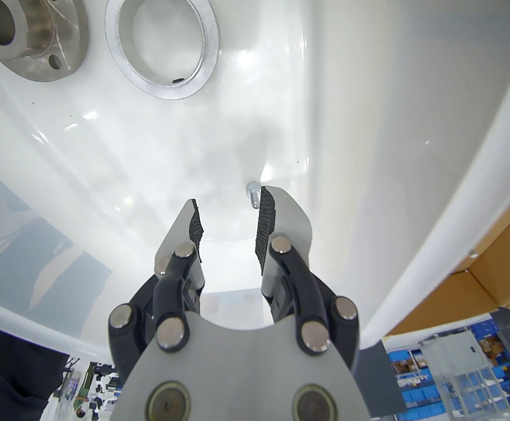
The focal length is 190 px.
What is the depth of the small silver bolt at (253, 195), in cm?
14.8
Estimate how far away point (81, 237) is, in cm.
19.4
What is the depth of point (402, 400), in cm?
60.9
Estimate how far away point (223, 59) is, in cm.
9.6
